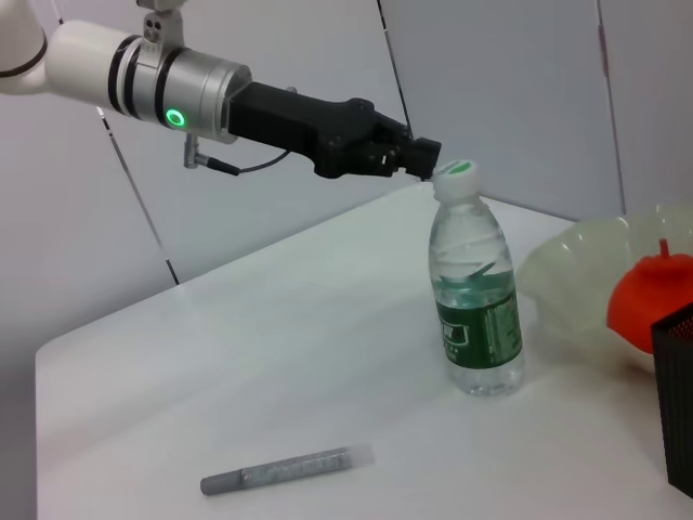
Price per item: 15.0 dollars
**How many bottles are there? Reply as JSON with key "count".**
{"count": 1}

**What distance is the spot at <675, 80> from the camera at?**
about 0.545 m

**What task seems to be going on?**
A robot arm seems to be reaching for or gripping the cap of a bottle.

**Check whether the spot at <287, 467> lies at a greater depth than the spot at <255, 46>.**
no

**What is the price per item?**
15.0 dollars

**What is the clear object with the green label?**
It is a plastic bottle with a white cap.

